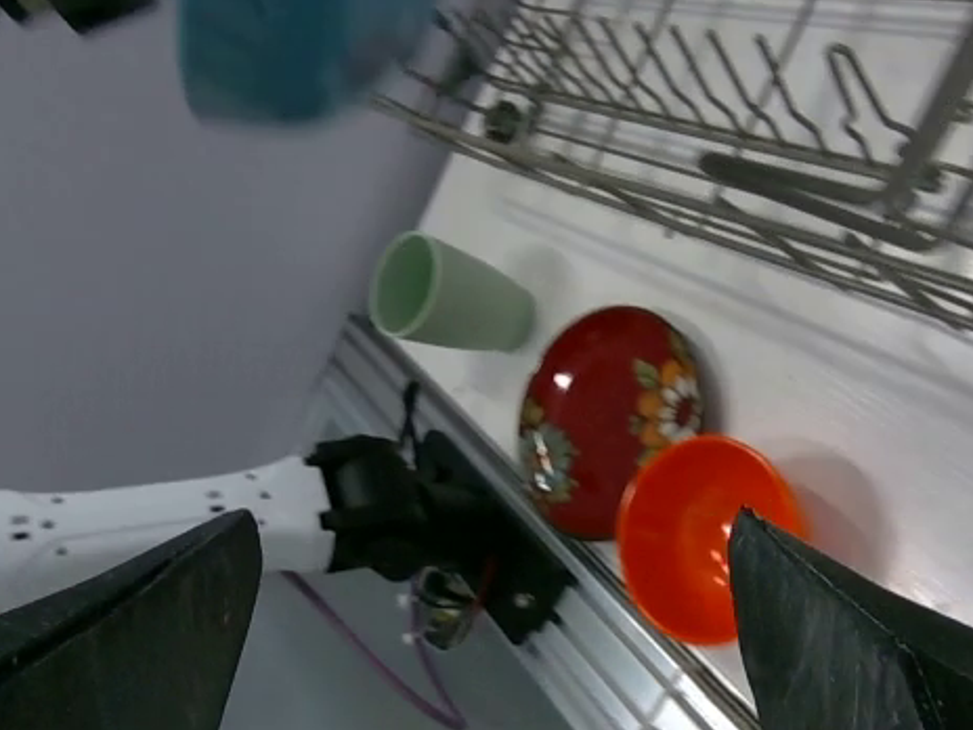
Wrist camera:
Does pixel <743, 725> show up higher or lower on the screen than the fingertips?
Lower.
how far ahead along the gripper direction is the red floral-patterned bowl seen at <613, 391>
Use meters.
~0.298 meters.
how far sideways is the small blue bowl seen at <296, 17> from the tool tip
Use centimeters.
3.5 centimeters left.
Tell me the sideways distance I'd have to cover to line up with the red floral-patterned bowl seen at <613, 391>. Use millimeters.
67 millimeters right.
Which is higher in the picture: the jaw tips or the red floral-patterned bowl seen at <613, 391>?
The red floral-patterned bowl seen at <613, 391>.
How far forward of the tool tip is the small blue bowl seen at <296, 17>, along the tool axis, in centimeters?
~6.7 centimeters.
